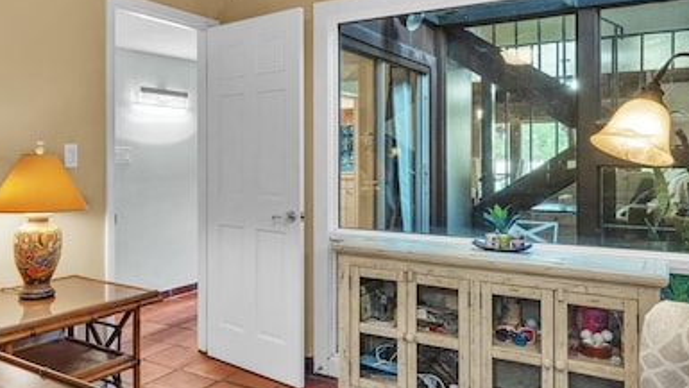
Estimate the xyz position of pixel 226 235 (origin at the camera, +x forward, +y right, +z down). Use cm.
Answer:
(354, -73, 25)

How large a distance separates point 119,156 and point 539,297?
11.8 feet

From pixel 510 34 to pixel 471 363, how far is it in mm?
1714

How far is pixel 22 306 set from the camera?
7.41ft

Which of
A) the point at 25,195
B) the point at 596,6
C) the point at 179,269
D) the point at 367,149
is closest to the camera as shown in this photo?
the point at 25,195

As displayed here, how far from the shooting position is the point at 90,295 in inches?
97.0

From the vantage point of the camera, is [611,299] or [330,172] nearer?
[611,299]

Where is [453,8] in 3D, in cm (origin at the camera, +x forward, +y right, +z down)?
(313, 57, -99)

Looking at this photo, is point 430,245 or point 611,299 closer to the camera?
point 611,299

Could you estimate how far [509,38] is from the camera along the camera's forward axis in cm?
321

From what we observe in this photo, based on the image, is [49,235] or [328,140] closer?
[49,235]

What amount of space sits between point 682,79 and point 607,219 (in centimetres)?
71

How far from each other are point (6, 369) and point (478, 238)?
7.61 feet

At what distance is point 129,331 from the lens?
12.3ft

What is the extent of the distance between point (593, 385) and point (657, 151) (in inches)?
41.0

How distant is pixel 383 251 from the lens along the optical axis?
2862 millimetres

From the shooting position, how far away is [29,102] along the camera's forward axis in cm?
261

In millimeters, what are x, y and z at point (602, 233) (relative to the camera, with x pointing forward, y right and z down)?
(2956, 1221, 183)

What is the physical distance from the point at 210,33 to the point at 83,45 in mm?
892

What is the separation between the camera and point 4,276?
101 inches

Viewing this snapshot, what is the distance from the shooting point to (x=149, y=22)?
3.99 m

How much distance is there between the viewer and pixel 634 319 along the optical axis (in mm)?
2414

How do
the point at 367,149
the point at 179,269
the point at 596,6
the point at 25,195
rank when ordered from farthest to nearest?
the point at 179,269 → the point at 367,149 → the point at 596,6 → the point at 25,195
